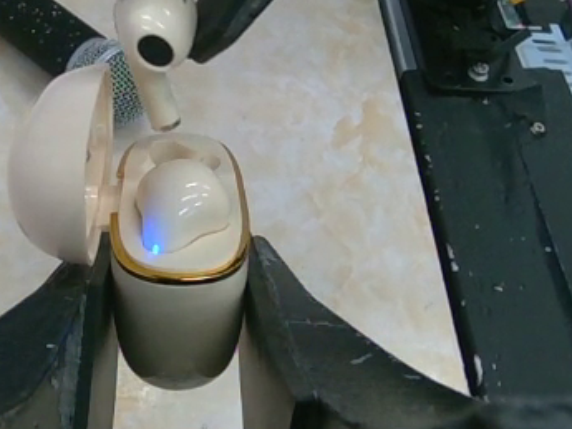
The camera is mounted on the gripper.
The spot at (407, 183) or the spot at (52, 169): which one is farther away from the camera?
the spot at (407, 183)
The spot at (475, 241) or the spot at (65, 424): which one is farther away from the camera?
the spot at (475, 241)
The spot at (556, 302) or the spot at (178, 42): which one is farther away from the camera?
the spot at (556, 302)
I'd like the distance from the camera to the spot at (470, 123). [cm]
48.4 cm
how far is the spot at (407, 183) from the spot at (470, 123) in real life
[cm]
7.0 cm
